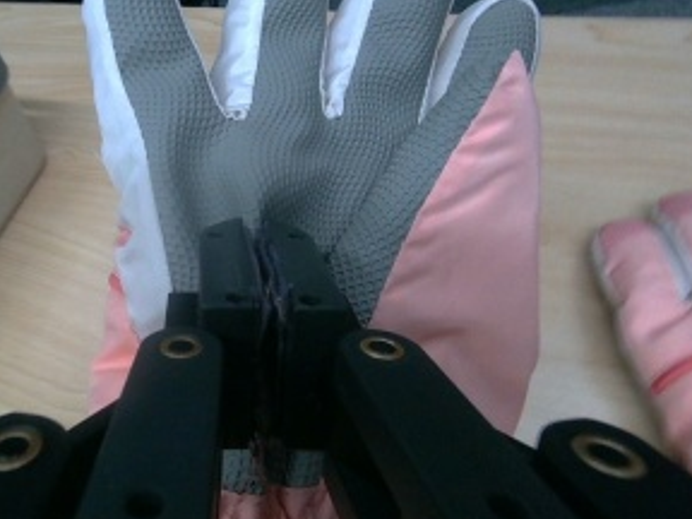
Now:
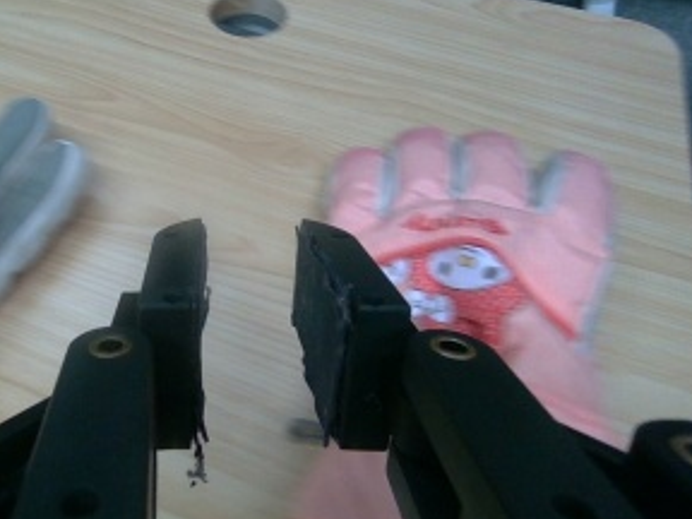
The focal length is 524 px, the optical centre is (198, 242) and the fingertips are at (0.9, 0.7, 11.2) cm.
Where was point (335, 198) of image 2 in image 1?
[618, 282]
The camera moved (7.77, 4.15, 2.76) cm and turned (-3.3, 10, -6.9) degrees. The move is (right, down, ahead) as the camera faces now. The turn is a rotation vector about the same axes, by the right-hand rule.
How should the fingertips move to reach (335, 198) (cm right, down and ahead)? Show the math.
Same point in image 1: (618, 282)
Lens distortion: small
Without the rotation = (618, 282) rotated by (3.3, -10, 6.9) degrees = (479, 288)
Disparity in x = 479 − 335 = 144 px
Pixels from centre = 479 − 198 = 281 px
Depth = (focal length × move right − pixels from centre × move ahead) ÷ disparity = (524 × 7.77 − 281 × 2.76) ÷ 144 = (4071.48 − 775.56) ÷ 144 = 3295.92 ÷ 144 = 22.9 cm
Right of the camera = (x − centre x) × depth ÷ focal length = (335 − 198) × 22.9 ÷ 524 = 6.0 cm
Down from the camera = (y − centre y) × depth ÷ focal length = (198 − 242) × 22.9 ÷ 524 = -1.9 cm
Offset = (right, down, depth) − fingertips = (6.0, -1.9, 22.9) − (0.9, 0.7, 11.2) = (5.1, -2.6, 11.7) cm
Is that point where the fingertips would close? no
